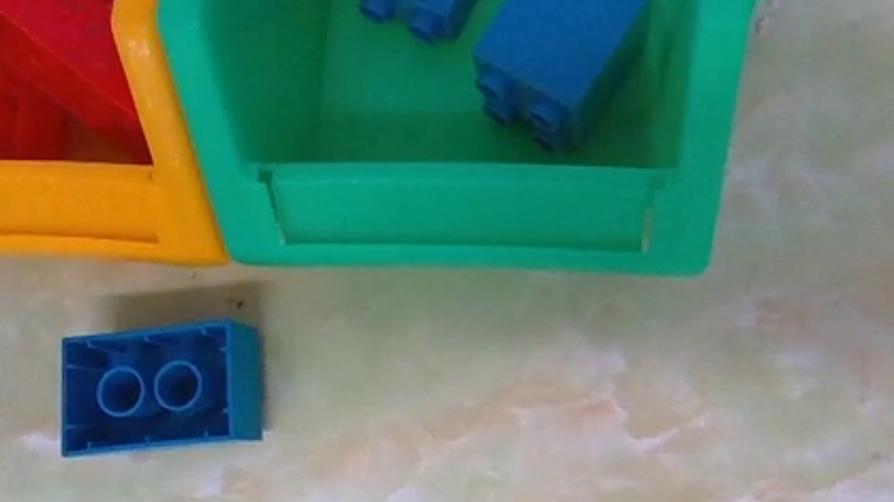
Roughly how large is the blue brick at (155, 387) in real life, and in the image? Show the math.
Real span ≈ 5.1 cm
Endpoints: (63, 396), (259, 377)
Apparent span = √((259 − 63)² + (396 − 377)²) = 197 px
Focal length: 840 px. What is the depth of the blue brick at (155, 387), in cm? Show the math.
Distance from the camera = focal length × real span / apparent span = 840 × 5.1 / 197 = 21.7 cm
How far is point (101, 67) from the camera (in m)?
0.21
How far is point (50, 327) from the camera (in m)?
0.25
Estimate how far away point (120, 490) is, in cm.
23.6
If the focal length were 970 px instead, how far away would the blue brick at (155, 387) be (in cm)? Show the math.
Distance from the camera = focal length × real span / apparent span = 970 × 5.1 / 197 = 25.1 cm
